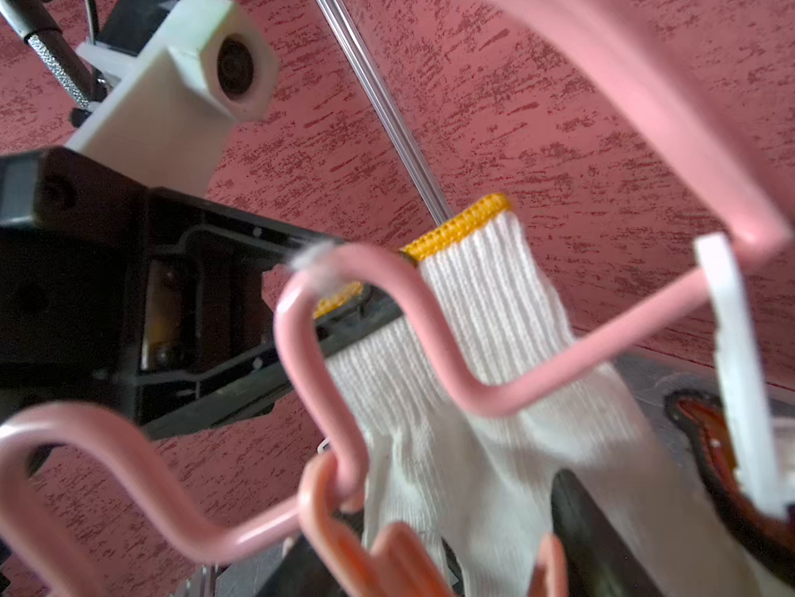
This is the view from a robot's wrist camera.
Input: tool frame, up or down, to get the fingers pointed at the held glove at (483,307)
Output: Move the gripper up.
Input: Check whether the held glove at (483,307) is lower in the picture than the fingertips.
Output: No.
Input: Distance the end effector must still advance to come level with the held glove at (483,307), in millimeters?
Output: 37 millimeters or so.
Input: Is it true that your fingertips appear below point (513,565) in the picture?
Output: No.
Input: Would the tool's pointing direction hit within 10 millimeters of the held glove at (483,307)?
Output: No
